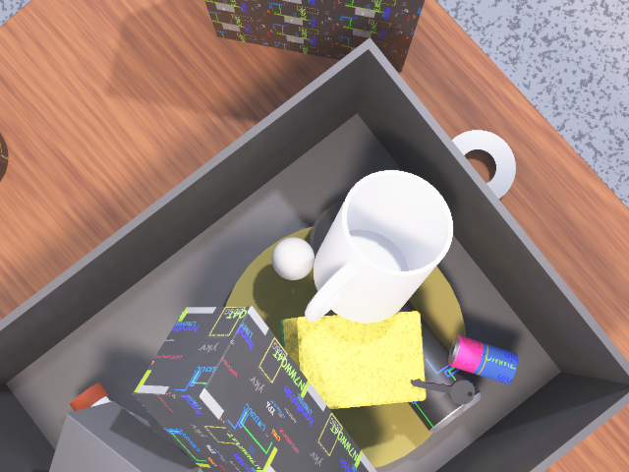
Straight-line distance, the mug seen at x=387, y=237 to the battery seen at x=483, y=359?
About 12.4 cm
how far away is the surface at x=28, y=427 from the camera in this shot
About 88.1 cm
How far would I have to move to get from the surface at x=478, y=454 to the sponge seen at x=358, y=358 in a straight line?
About 14.0 cm
